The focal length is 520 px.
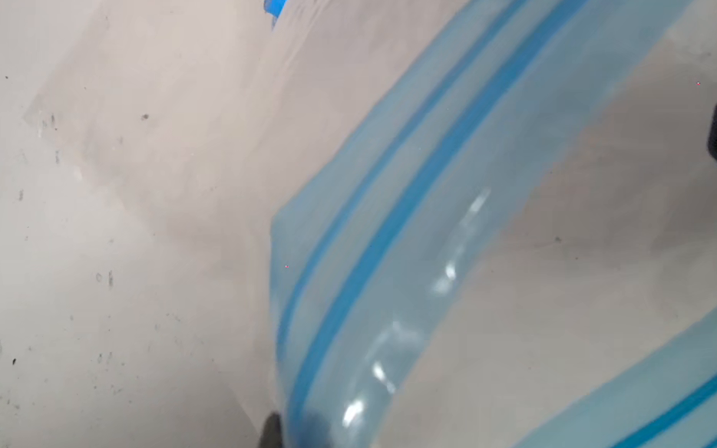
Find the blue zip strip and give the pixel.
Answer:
(498,110)

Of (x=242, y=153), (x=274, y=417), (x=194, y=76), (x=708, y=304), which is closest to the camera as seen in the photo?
(x=274, y=417)

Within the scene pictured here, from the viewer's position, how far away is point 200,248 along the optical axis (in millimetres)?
315

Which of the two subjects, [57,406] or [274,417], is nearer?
[274,417]

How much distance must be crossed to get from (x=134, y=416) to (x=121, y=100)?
211 millimetres

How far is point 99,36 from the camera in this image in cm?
39.9

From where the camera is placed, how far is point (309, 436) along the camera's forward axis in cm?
9.2

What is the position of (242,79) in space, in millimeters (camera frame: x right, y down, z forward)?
(-80, -93, 337)

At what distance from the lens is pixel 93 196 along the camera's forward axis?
1.162 feet

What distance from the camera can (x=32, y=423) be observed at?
0.320 meters

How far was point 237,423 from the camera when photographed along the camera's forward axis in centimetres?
28.0

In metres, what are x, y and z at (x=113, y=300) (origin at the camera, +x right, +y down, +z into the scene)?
(-0.159, 0.045, 0.325)

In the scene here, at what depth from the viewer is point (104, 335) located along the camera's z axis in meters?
0.320

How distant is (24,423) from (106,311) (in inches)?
3.23

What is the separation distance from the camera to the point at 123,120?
364 mm

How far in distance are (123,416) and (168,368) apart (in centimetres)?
3.8

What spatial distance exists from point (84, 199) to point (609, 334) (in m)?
0.328

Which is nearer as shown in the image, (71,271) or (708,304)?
(708,304)
